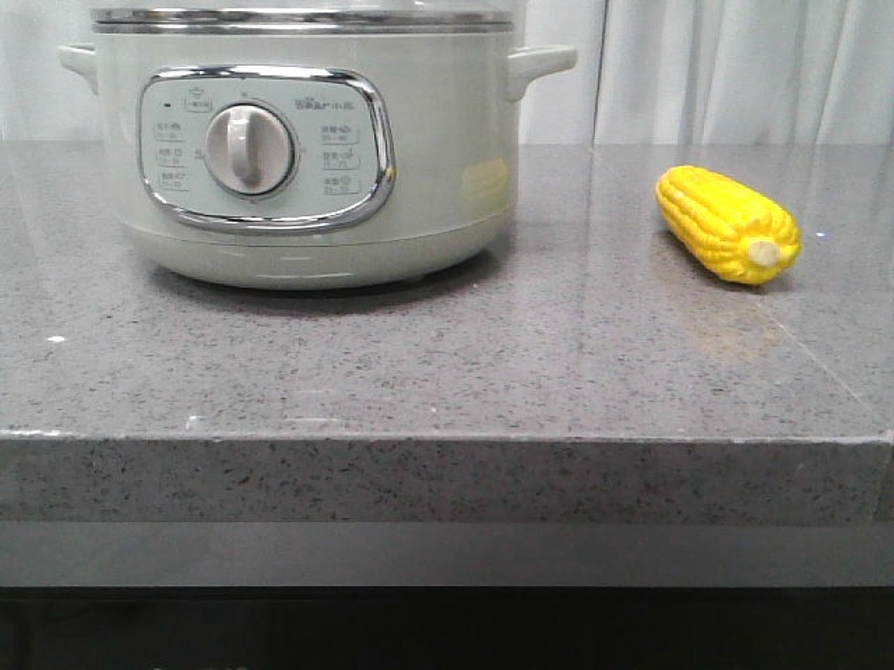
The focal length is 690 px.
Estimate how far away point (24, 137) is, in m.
0.848
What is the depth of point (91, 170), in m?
0.855
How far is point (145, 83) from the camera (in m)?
0.324
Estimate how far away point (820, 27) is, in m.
0.821
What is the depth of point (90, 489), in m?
0.261
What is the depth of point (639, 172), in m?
0.855
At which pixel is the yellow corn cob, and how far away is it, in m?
(735, 232), 0.365 m
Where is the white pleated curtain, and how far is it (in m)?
(646, 73), 0.813 m
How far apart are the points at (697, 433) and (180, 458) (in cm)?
19.2
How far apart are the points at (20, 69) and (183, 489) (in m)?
0.772
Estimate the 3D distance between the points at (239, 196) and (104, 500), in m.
0.142
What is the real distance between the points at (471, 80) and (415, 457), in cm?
19.6
